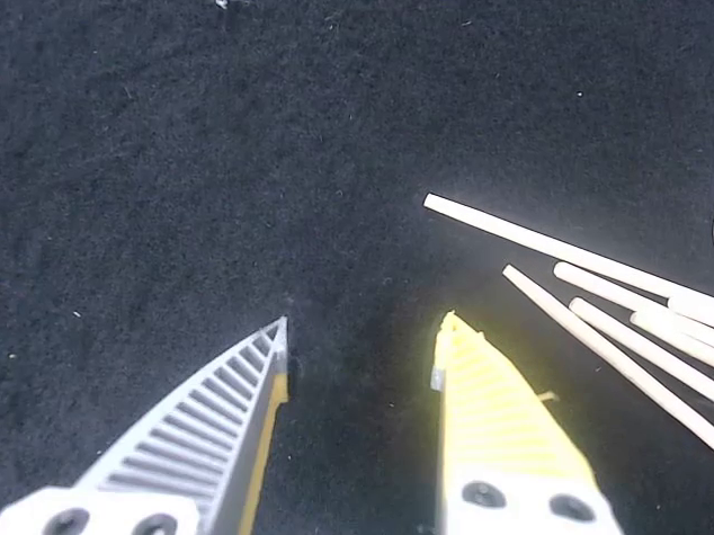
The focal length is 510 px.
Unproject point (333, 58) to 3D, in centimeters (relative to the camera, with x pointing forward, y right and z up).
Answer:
(18.1, -0.8, 7.4)

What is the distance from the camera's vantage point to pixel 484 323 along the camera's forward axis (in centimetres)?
16.9

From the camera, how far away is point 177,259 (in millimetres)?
164

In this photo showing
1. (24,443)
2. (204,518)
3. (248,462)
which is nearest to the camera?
(204,518)

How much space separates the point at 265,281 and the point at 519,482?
0.350ft

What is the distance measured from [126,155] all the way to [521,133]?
0.445ft

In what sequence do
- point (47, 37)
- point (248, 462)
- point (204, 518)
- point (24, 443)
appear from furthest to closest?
point (47, 37) > point (24, 443) > point (248, 462) > point (204, 518)

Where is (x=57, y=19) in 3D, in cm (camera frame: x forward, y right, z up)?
(17.4, -10.4, 8.6)

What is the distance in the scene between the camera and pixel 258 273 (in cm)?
16.5

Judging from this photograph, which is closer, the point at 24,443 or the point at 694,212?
the point at 24,443

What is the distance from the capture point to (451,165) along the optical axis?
0.178 m

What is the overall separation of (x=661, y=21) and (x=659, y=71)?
0.021 meters

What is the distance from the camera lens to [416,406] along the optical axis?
16.2cm

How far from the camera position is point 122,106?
0.171m

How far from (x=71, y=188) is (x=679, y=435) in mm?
212

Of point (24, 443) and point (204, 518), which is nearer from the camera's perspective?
point (204, 518)

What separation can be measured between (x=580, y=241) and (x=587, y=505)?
0.118 meters

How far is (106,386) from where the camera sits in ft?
0.511

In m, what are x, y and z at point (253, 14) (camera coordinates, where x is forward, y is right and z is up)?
(0.181, -0.037, 0.090)

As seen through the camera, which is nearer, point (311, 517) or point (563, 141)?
point (311, 517)

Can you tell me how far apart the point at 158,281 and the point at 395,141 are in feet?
0.301

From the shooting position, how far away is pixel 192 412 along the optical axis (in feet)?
0.313

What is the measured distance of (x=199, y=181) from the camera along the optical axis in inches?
6.66
